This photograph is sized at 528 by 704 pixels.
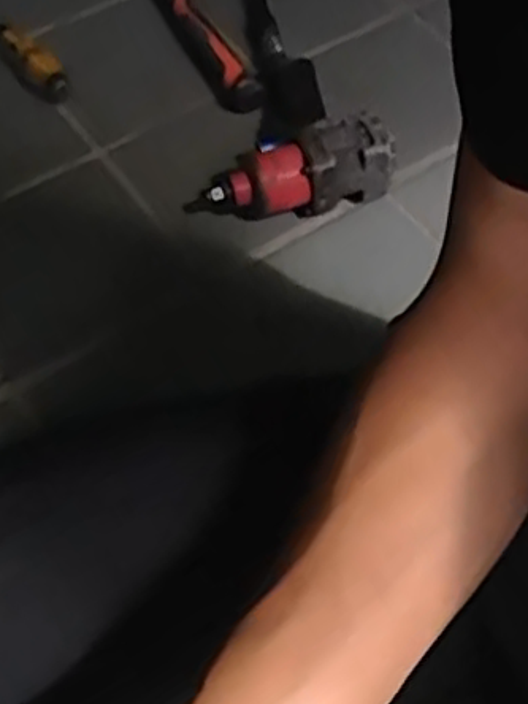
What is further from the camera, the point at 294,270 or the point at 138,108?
the point at 138,108

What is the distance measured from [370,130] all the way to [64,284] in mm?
322

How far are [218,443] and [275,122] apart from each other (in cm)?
58.1

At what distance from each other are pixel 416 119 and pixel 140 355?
0.381 m

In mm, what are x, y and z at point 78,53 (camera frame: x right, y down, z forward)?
(-199, -323, 1044)

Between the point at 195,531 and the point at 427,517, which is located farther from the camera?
the point at 195,531

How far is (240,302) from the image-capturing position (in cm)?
88.3

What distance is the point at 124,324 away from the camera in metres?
0.872

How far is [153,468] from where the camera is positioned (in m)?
0.448

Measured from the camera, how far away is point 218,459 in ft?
1.474

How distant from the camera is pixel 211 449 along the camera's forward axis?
453 millimetres

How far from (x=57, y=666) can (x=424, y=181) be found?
64.8 centimetres

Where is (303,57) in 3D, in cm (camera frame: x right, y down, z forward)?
(4.4, -32.0, 103.2)

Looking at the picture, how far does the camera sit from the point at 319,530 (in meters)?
0.339

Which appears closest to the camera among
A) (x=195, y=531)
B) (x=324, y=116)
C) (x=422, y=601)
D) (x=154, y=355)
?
(x=422, y=601)

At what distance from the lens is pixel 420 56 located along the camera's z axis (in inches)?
41.30

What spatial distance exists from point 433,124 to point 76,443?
0.636 m

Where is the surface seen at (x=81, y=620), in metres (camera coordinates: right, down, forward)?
(-0.081, 0.120, 0.427)

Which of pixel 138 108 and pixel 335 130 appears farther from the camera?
pixel 138 108

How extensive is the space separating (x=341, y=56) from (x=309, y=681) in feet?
2.797

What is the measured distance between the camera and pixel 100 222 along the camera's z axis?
935mm

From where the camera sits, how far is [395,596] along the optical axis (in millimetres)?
326

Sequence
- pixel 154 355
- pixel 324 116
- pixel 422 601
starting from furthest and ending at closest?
pixel 324 116, pixel 154 355, pixel 422 601
